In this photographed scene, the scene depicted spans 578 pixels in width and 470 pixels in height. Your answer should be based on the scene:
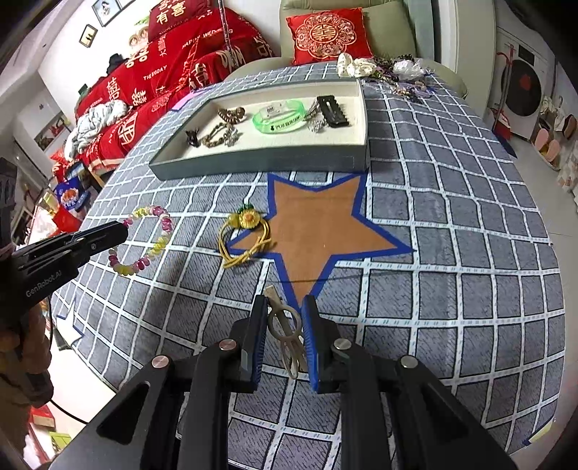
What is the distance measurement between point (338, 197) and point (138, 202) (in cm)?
28.6

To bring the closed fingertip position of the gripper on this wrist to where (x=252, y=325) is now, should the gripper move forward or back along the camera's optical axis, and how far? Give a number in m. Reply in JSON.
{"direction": "back", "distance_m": 0.040}

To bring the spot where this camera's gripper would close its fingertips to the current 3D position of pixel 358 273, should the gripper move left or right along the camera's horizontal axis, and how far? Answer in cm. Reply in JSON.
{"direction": "right", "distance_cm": 5.4}

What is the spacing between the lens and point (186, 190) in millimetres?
252

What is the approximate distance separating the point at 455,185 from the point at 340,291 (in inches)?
6.63

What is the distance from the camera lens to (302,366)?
13.1 cm

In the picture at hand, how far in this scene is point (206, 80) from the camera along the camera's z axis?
823 millimetres

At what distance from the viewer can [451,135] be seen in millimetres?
212

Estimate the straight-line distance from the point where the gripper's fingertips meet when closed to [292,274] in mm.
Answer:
43

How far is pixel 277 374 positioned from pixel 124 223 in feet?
0.594

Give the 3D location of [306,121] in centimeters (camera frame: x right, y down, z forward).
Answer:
(3.3, -17.3, 27.1)

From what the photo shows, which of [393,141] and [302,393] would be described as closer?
[302,393]

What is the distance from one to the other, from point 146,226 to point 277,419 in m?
0.260

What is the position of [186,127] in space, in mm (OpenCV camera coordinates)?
(-169, -210, 321)

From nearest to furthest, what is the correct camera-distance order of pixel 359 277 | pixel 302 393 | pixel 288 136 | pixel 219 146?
pixel 302 393
pixel 359 277
pixel 288 136
pixel 219 146

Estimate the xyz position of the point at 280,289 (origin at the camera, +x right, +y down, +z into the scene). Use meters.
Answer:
(-0.002, 0.032, 0.165)

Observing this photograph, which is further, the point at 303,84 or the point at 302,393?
the point at 303,84

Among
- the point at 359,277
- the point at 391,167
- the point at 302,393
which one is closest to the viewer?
the point at 302,393

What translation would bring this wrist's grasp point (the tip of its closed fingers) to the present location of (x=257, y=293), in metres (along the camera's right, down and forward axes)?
(-0.021, -0.001, 0.039)

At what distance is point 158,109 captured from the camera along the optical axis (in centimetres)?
100.5

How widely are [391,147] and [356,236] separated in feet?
0.434

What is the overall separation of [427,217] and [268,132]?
0.724 feet

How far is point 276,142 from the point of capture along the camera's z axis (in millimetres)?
259

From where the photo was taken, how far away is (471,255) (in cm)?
13.5

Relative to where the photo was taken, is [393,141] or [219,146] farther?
[219,146]

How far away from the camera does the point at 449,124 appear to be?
224 mm

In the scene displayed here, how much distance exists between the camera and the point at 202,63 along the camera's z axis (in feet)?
2.425
